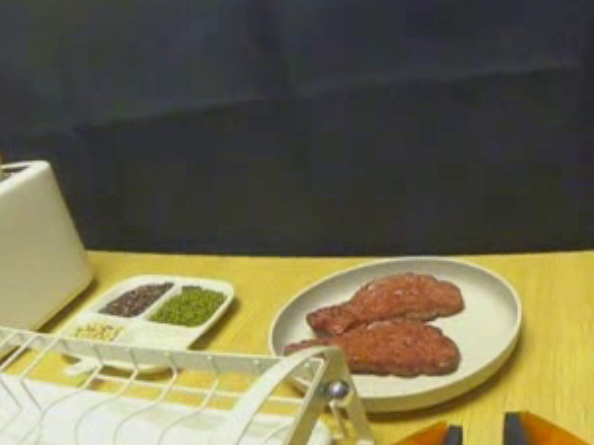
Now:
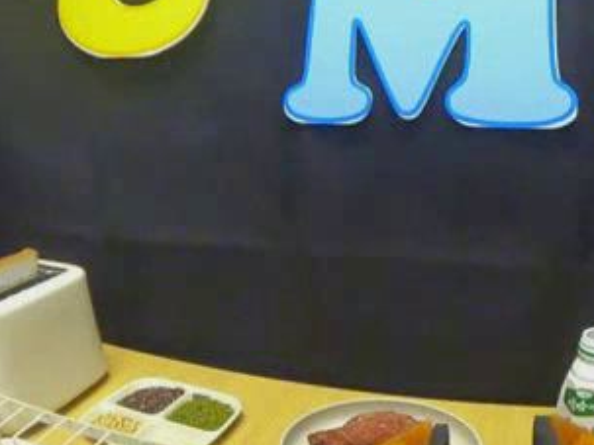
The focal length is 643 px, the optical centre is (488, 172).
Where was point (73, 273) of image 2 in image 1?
[35, 168]
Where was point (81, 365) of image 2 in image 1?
[59, 275]
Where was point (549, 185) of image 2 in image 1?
out of view
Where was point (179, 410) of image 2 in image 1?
[164, 308]
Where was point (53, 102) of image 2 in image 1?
[8, 0]
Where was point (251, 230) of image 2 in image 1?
[229, 86]
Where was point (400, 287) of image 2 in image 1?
[407, 124]
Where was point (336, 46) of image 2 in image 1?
out of view
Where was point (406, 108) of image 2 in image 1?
out of view
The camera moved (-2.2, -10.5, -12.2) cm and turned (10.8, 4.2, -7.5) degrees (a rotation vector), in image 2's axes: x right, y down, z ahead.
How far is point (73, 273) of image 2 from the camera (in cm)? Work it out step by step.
Match in image 1: (35, 168)
Lens distortion: too large to triangulate
Depth by eye ≈ 62.6 cm
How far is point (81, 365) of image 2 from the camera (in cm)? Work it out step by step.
Match in image 1: (59, 275)
Lens distortion: too large to triangulate
Depth by eye ≈ 61.8 cm
